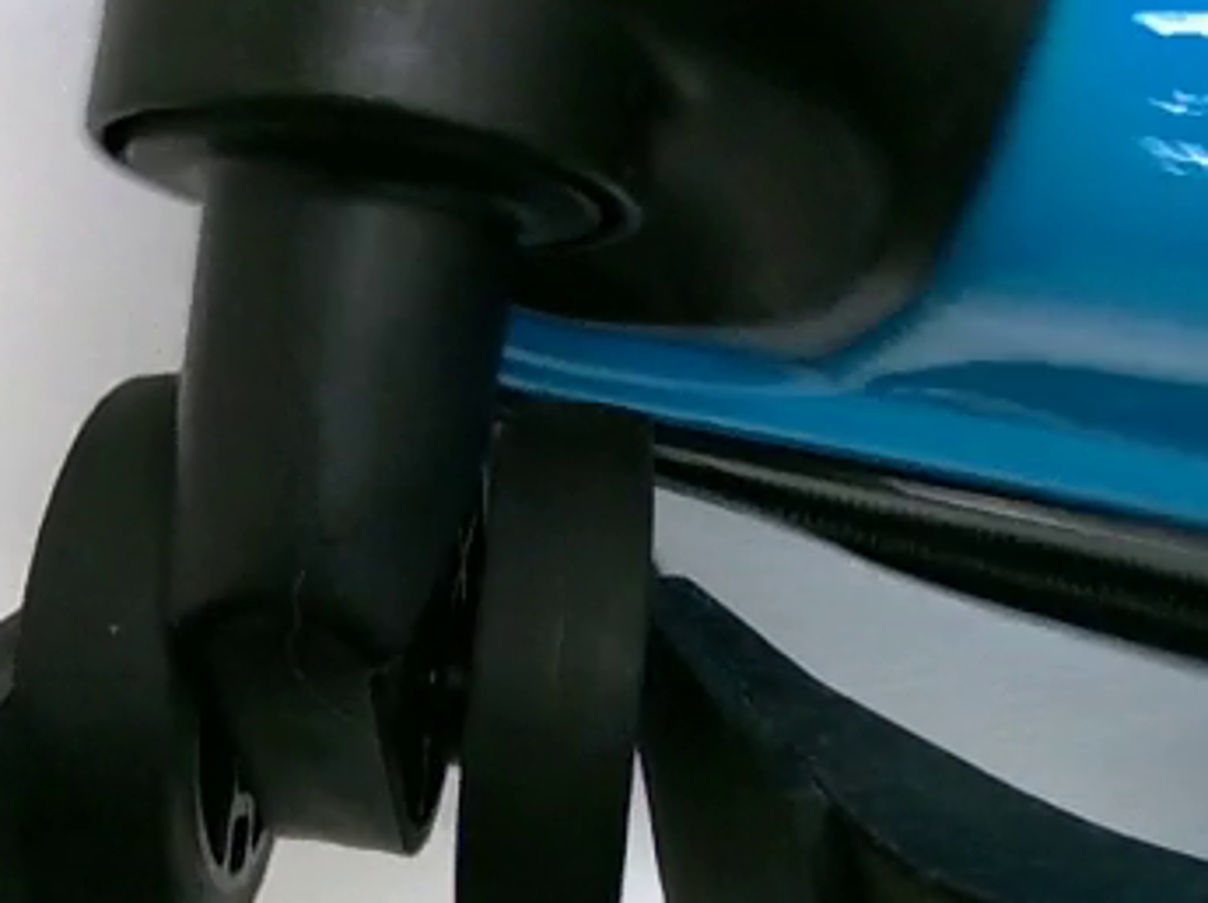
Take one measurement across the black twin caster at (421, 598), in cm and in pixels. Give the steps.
Real size ~ 4.8 cm
Edge pixels: (39, 547), (646, 629)
Size in pixels = sqrt((646 - 39)**2 + (629 - 547)**2) = 613 px
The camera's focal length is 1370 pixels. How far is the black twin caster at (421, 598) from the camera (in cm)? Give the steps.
Distance from the camera = focal length * real size / size in pixels = 1370 * 4.8 / 613 = 10.7 cm
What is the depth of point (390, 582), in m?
0.10
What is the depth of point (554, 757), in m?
0.11
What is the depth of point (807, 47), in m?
0.09
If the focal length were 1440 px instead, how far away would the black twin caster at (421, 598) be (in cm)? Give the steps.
Distance from the camera = focal length * real size / size in pixels = 1440 * 4.8 / 613 = 11.3 cm
